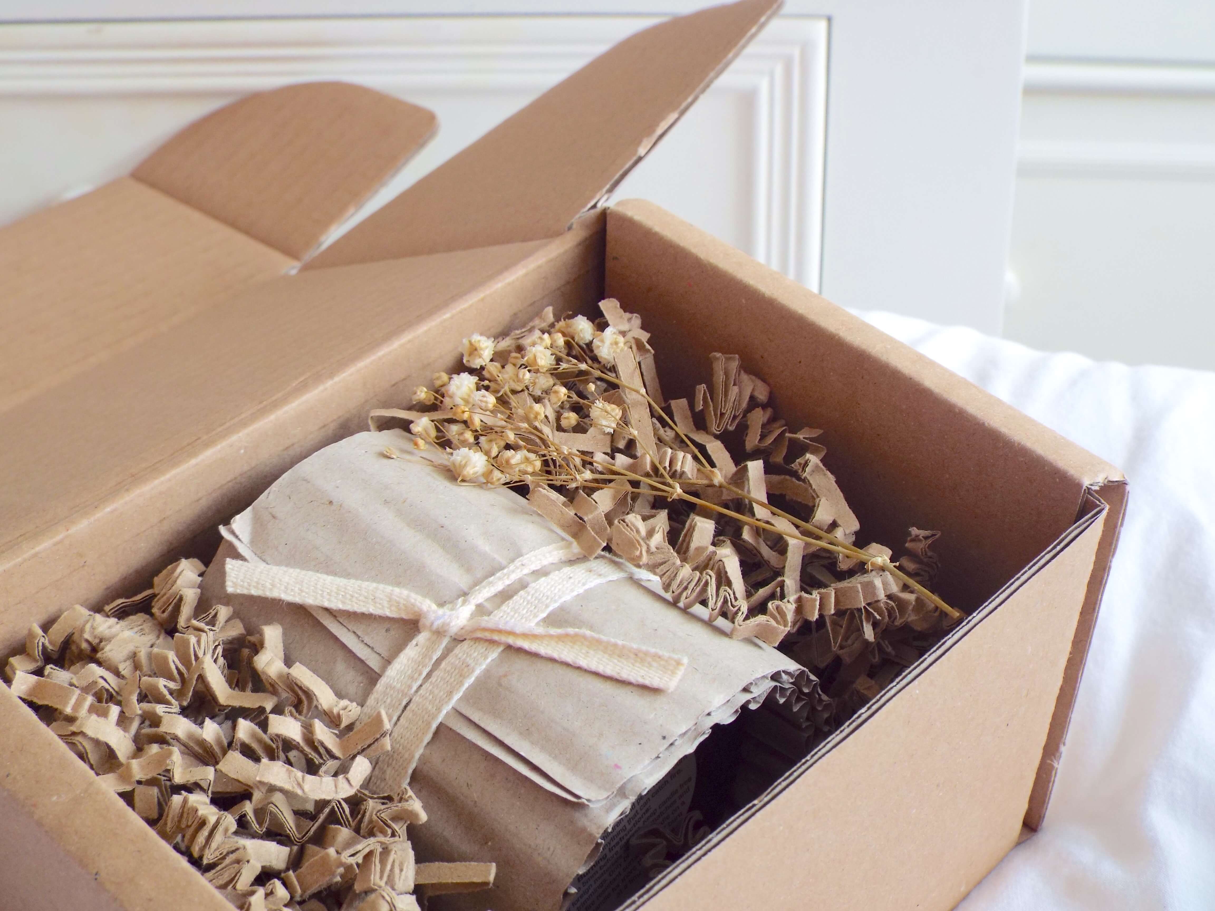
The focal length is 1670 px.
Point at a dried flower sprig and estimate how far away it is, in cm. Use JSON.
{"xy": [678, 485], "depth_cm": 41.9}
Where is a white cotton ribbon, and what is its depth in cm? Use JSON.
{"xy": [476, 636], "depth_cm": 37.2}
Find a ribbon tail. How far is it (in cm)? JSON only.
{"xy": [592, 654], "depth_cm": 36.6}
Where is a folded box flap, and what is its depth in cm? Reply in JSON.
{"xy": [289, 160], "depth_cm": 55.2}
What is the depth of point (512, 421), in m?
0.426
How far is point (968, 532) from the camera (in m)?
0.412
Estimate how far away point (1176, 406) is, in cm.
52.1
